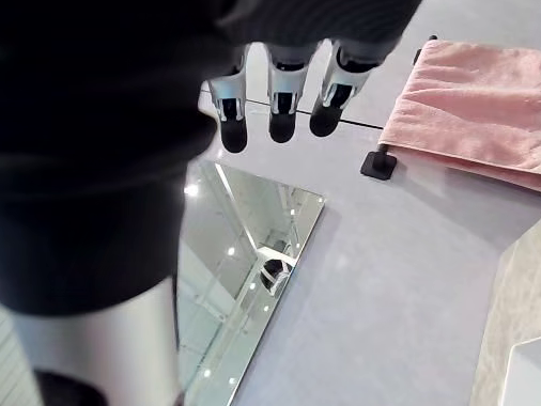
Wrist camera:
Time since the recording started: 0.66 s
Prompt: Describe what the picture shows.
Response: A black and silver robot hand and arm are in front of a pale grey wall with a mirror and a pink towel hanging on a black rail, with part of a white object at the lower right edge.

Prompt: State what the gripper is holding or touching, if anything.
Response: The gripper does not appear to be holding or touching anything.

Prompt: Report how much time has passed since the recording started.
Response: 0.66 s

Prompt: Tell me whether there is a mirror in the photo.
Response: Yes, there is a mirror in the photo.

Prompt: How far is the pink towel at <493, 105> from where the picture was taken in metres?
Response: 0.637 m.

